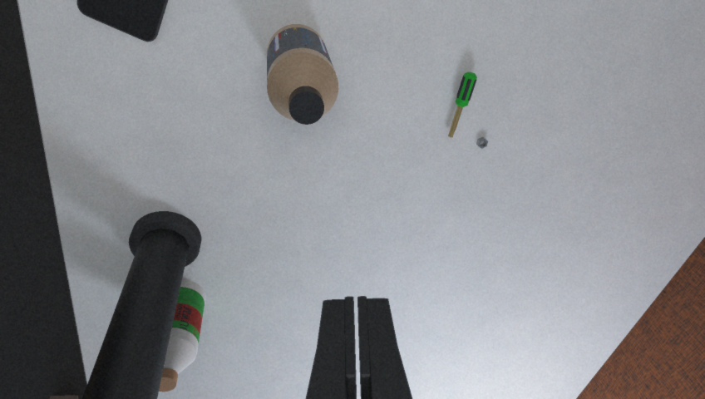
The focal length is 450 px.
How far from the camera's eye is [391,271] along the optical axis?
72.1 centimetres

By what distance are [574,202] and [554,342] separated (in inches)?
14.05

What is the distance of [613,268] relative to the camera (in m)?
0.803

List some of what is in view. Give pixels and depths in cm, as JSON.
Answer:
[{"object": "bottle", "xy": [300, 74], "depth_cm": 39.1}, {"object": "nut", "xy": [482, 145], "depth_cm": 60.8}, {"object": "screwdriver", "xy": [463, 98], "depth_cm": 54.8}]

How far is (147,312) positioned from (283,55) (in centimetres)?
29.6

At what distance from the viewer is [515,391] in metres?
0.988

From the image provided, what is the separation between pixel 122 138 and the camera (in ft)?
1.732

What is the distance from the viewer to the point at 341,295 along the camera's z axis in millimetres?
734

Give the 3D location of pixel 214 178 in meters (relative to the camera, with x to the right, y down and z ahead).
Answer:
(-0.178, -0.027, 0.576)

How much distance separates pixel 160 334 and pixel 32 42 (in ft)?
1.066

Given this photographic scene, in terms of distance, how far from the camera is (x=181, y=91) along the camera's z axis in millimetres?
508

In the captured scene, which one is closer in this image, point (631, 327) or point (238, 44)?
point (238, 44)

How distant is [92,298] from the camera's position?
65.7 cm

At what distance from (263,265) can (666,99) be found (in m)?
0.615

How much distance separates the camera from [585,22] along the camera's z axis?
0.536 meters

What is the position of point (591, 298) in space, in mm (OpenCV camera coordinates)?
(449, 185, 841)

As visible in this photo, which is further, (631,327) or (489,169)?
(631,327)

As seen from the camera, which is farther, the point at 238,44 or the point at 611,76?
the point at 611,76
